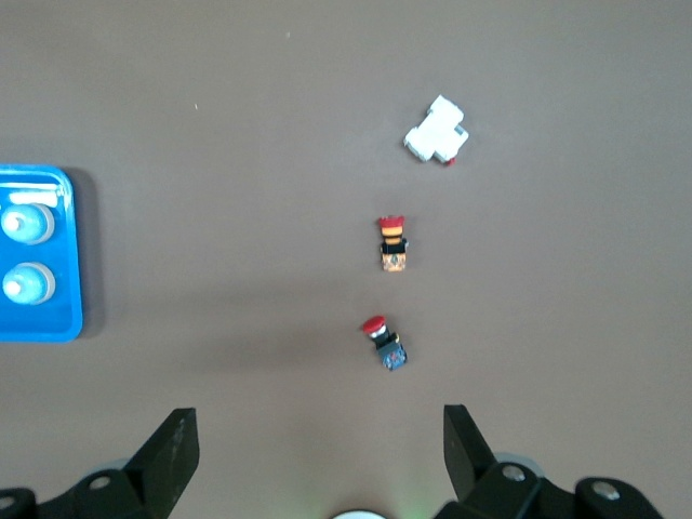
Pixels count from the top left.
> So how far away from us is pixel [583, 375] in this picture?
about 645 millimetres
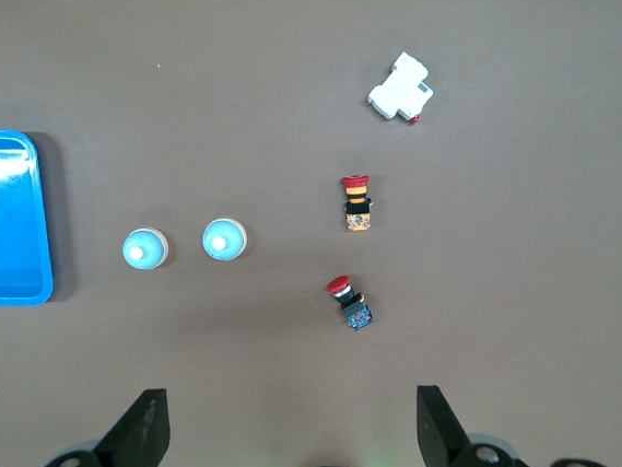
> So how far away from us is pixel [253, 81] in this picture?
about 611 millimetres
